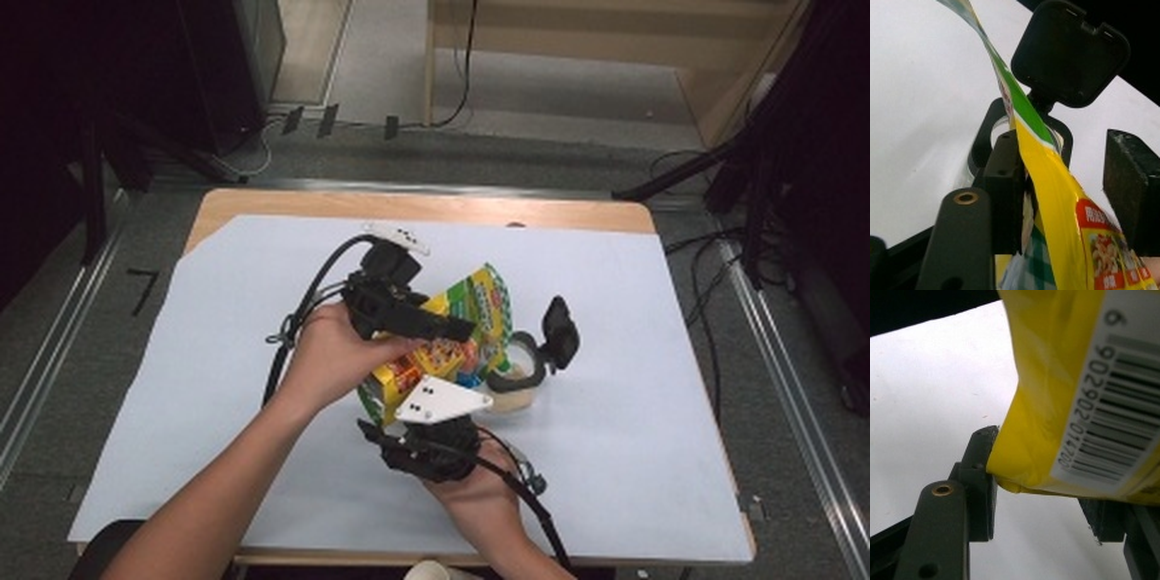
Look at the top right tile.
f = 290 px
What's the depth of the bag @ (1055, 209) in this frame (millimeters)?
Roughly 79mm
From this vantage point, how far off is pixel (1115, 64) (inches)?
Roughly 7.9in
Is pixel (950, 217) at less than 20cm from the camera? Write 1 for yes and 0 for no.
1
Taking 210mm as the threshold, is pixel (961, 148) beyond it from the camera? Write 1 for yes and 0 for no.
1
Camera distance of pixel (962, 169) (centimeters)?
Roughly 27.8cm
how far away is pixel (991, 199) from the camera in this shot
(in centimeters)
Roughly 7.8cm
